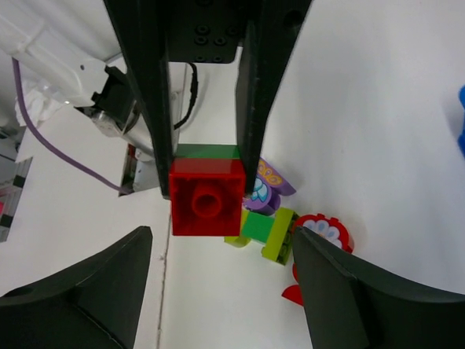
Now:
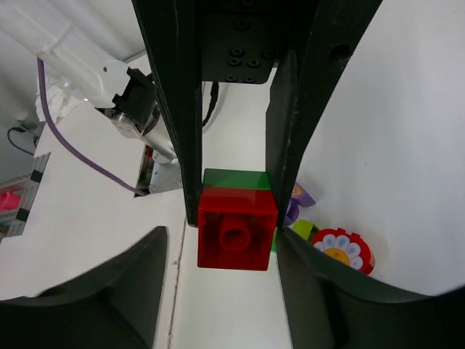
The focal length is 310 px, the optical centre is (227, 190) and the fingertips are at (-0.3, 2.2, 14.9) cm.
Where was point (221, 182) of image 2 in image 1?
[192, 154]
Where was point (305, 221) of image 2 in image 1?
[287, 209]
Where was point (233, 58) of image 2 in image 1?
[200, 36]
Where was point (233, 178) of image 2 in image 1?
[205, 151]
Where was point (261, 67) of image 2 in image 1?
[227, 45]
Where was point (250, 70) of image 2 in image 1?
[217, 49]
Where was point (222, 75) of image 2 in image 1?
[191, 55]
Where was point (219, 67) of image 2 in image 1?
[186, 46]
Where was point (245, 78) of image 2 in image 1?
[213, 57]
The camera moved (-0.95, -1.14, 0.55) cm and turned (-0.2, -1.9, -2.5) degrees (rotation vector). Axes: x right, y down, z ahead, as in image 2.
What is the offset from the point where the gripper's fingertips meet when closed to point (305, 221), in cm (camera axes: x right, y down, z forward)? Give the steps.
Match in image 1: (287, 209)
Lens distortion: small
Without the rotation = (287, 209) rotated by (0.2, 1.9, 2.5) degrees = (297, 211)
Disparity in y = 211 - 221 = -10 px
Pixels from centre = 211 - 190 = 21 px
Depth = (focal length * move down - pixels from centre * move ahead) / disparity = (310 * (-1.14) - 21 * 0.55) / (-10) = (-353.4 - 11.55) / (-10) = -364.95 / (-10) = 36.5 cm
Right of the camera = (x - centre x) * depth / focal length = (305 - 227) * 36.5 / 310 = 9.2 cm
Down from the camera = (y - centre y) * depth / focal length = (221 - 190) * 36.5 / 310 = 3.6 cm
From the fingertips = (right, down, depth) - fingertips = (9.2, 3.6, 36.5) - (-0.3, 2.2, 14.9) = (9.5, 1.4, 21.6) cm
Is that point where the fingertips would close? no
